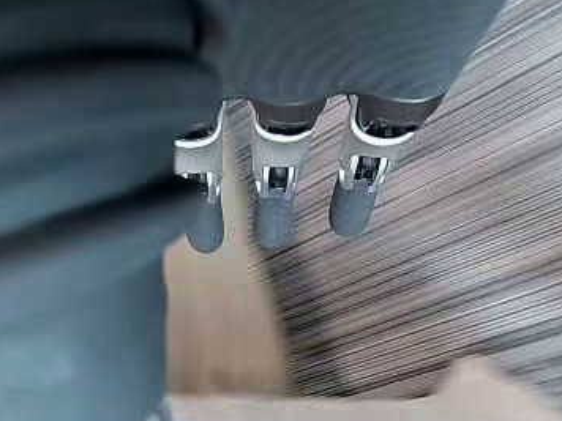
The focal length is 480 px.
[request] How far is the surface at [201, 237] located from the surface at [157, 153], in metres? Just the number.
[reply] 0.106
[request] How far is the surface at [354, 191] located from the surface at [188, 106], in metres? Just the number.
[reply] 0.111
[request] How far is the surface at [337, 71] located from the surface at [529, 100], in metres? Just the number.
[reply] 0.450
